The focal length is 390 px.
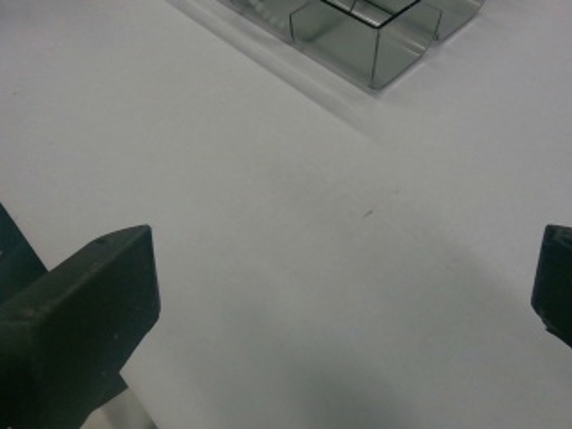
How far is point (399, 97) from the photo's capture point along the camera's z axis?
215mm

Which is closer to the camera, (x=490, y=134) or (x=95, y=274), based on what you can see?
(x=95, y=274)

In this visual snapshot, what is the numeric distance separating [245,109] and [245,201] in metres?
0.061

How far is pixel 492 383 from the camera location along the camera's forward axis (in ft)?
0.455

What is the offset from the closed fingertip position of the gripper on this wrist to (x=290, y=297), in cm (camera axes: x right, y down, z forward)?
(-1.4, 2.8, 5.1)

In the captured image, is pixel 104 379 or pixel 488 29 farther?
pixel 488 29

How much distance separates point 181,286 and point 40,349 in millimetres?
112

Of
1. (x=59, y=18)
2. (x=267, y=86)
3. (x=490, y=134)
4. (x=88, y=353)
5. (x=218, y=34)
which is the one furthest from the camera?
(x=59, y=18)

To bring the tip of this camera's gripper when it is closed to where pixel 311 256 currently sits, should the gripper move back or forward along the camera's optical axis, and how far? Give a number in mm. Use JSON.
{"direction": "forward", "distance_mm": 60}

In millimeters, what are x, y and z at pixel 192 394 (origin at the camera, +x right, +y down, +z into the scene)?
(-35, 67, 148)

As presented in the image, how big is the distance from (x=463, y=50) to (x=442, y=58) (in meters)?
0.015

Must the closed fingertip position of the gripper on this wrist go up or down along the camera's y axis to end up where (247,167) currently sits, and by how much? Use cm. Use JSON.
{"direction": "up", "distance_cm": 3.0}

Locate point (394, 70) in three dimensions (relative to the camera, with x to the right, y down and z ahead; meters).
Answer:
(0.061, -0.081, 0.214)

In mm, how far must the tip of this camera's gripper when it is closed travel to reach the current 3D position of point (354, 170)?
88

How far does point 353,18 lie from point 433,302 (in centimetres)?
13.6

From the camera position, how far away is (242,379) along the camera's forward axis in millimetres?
148

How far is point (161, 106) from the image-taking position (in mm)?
228

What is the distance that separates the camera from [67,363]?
0.064 meters

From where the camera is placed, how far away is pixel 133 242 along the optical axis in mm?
82

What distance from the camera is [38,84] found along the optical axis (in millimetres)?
246

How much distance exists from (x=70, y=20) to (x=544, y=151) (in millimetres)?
314

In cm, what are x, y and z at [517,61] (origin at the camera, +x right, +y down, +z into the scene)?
(13.9, -9.2, 22.3)

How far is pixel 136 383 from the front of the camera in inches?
5.96

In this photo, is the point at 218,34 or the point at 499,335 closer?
the point at 499,335

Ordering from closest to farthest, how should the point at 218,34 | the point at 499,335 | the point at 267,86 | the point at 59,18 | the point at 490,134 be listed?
the point at 499,335
the point at 490,134
the point at 267,86
the point at 218,34
the point at 59,18

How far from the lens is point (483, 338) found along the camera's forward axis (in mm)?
147

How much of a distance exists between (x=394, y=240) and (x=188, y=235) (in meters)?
0.094
